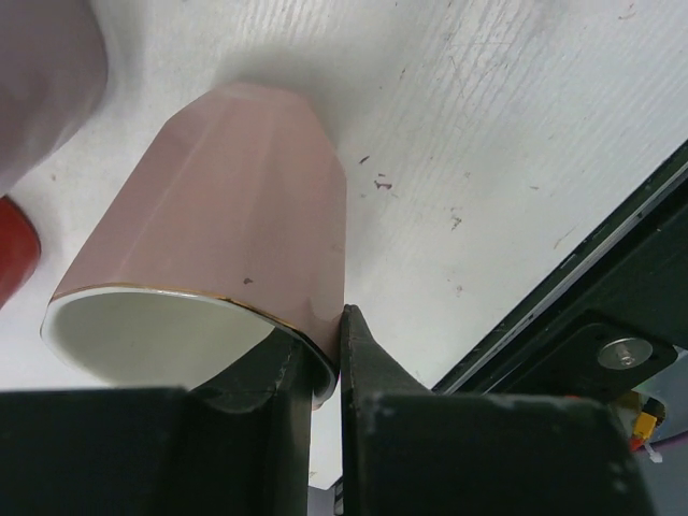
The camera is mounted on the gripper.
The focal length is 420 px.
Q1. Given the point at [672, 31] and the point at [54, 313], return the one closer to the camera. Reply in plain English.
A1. Comparing the point at [672, 31] with the point at [54, 313], the nearer to the camera is the point at [54, 313].

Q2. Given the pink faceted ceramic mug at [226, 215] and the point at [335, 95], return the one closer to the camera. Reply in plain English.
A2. Comparing the pink faceted ceramic mug at [226, 215] with the point at [335, 95], the nearer to the camera is the pink faceted ceramic mug at [226, 215].

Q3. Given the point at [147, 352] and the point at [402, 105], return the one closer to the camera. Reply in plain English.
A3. Comparing the point at [147, 352] with the point at [402, 105], the nearer to the camera is the point at [147, 352].

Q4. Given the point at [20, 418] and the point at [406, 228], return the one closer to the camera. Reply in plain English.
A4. Comparing the point at [20, 418] with the point at [406, 228], the nearer to the camera is the point at [20, 418].

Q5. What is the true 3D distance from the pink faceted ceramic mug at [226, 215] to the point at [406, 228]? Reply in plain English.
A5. The direct distance between the pink faceted ceramic mug at [226, 215] and the point at [406, 228] works out to 132 mm.

